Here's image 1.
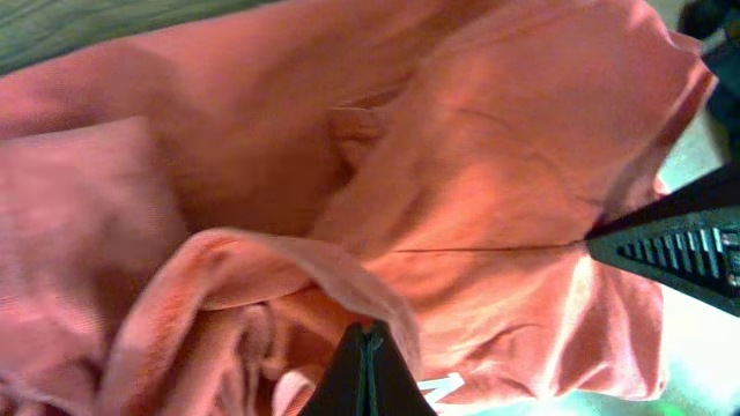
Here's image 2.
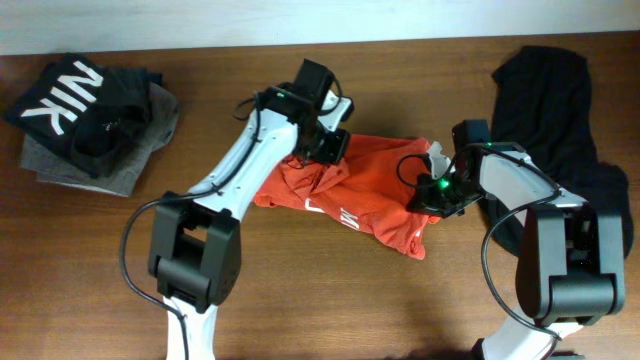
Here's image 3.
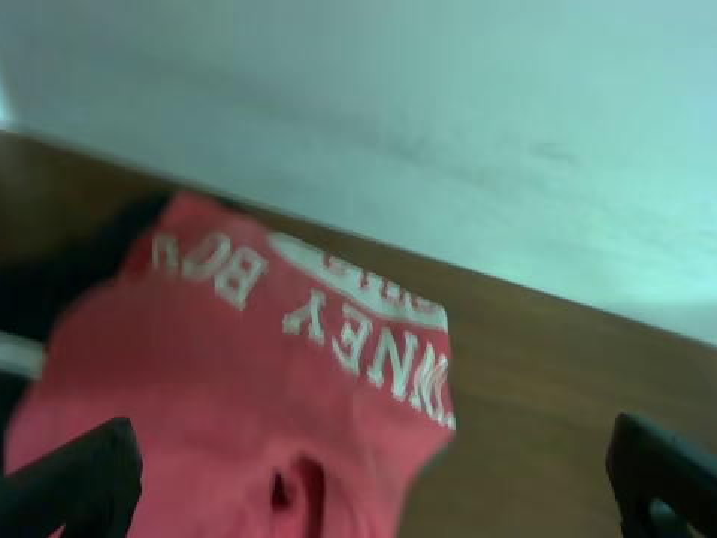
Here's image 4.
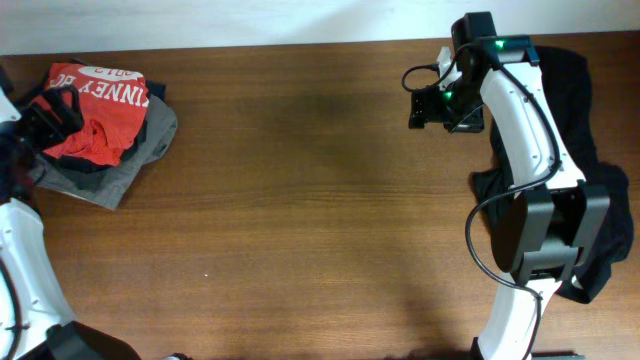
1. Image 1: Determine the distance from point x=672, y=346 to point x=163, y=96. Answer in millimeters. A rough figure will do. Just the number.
381
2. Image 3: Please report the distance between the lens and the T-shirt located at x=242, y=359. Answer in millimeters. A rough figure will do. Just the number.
269
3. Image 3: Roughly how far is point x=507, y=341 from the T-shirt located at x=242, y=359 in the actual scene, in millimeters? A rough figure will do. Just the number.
316
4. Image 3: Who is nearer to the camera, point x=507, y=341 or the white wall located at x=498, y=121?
white wall located at x=498, y=121
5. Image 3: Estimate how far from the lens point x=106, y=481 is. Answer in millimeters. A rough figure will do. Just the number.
85
